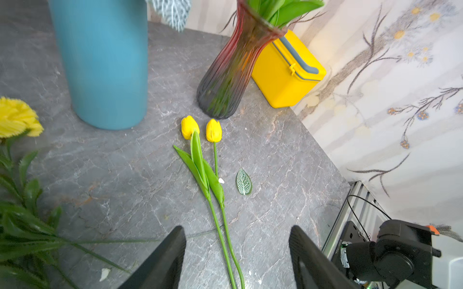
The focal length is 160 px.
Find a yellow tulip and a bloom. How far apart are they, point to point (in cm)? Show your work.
Yellow tulip: at (190, 127), depth ≈ 30.4 cm
Bloom: at (213, 128), depth ≈ 32.5 cm
Offset in the image plane ≈ 3.9 cm
Depth offset = 32.5 - 30.4 = 2.1 cm
Total distance = √(offset in the image plane² + depth offset²) = √(3.9² + 2.1²) = 4.4 cm
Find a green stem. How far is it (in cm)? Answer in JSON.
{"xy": [219, 232], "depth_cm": 25.4}
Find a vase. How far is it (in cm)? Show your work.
Location: (225, 79)
Edges: (201, 109), (260, 17)
Size in the image = √((260 - 201)² + (109 - 17)²) = 109 px
Actual size ≈ 20.1 cm
Depth = focal length × actual size / size in the image = 160 × 20.1 / 109 = 29.5 cm
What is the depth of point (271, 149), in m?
0.434
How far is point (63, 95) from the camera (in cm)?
25.0
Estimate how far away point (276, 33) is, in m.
0.251
